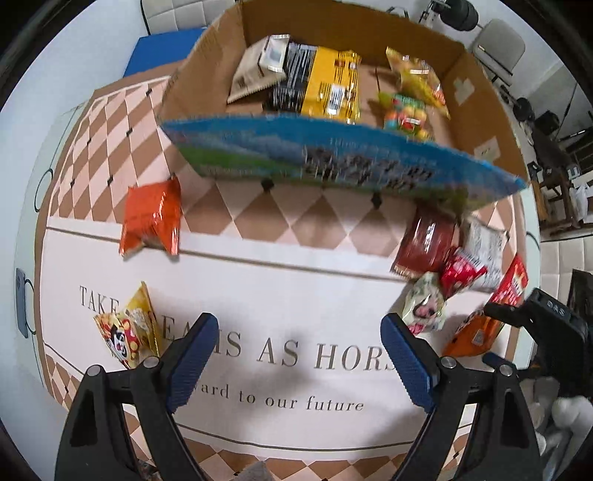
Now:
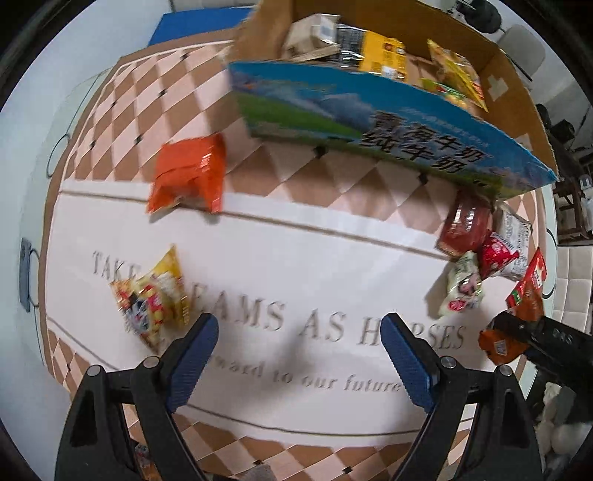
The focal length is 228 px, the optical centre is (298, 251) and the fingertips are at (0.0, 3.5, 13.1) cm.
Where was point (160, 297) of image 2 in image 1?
[135, 329]
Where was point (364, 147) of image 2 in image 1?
[307, 179]
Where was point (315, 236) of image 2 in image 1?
[266, 270]
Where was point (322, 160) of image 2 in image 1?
[269, 193]
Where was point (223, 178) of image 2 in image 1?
[180, 219]
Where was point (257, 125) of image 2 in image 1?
[202, 169]
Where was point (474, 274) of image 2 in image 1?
[433, 296]
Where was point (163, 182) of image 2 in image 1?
[128, 228]
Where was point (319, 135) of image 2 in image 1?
[259, 172]
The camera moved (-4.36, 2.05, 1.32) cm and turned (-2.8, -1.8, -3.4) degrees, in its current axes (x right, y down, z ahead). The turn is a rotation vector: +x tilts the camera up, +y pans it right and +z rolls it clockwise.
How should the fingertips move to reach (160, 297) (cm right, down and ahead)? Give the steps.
In image 1: (135, 329)
Lens distortion: too large to triangulate
Estimated depth: about 19.1 cm
Right of the camera: about -13.5 cm
Down from the camera: about 4.5 cm
Offset = (right, down, depth) - fingertips = (-13.5, 4.5, 19.1) - (0.0, 3.5, 13.1) = (-13.5, 1.0, 6.0) cm
Would the fingertips close on that exact spot? no
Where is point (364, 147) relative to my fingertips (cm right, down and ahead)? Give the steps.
In image 1: (307, 179)
Lens distortion: too large to triangulate
Estimated depth: about 20.8 cm
Right of the camera: about 6.7 cm
Down from the camera: about -10.6 cm
Offset = (right, down, depth) - fingertips = (6.7, -10.6, 20.8) - (0.0, 3.5, 13.1) = (6.7, -14.1, 7.7) cm
Would the fingertips close on that exact spot? no
